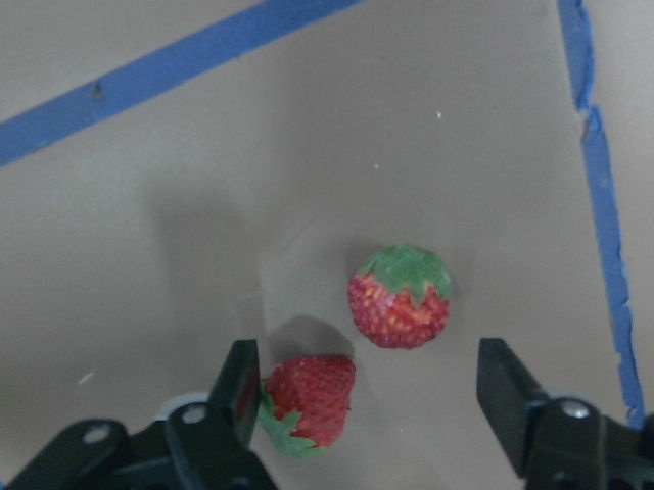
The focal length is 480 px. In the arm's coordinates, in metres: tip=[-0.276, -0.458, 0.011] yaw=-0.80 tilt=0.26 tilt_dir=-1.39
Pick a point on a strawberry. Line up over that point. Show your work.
Strawberry: at (399, 293)
Going straight down, the gripper lands at: (358, 337)
Error right in the image: about 0.005 m
Error up in the image: about 0.030 m
Image right, in the arm's axes = (cos(yaw), sin(yaw)) = (cos(-0.80), sin(-0.80)) = (0.697, -0.717)
Image up, in the arm's axes = (-sin(yaw), cos(yaw)) = (0.717, 0.697)
Move = error right * image right + error up * image up = 0.005 * (0.697, -0.717) + 0.030 * (0.717, 0.697) = (0.025, 0.017) m
Target = tip + move = (-0.276, -0.458) + (0.025, 0.017) = (-0.251, -0.441) m
Length of the move = sqrt(0.025^2 + 0.017^2) = 0.030 m
Lined up already (within 0.02 m)? 0.030 >= 0.02, so no
